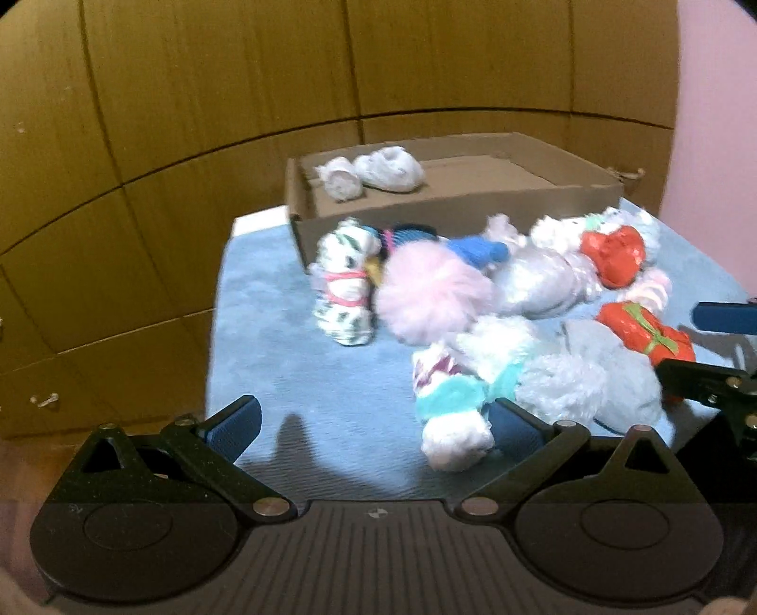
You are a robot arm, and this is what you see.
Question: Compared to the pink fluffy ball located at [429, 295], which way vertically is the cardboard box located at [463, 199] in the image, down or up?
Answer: Up

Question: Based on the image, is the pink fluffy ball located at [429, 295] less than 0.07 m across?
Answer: Yes

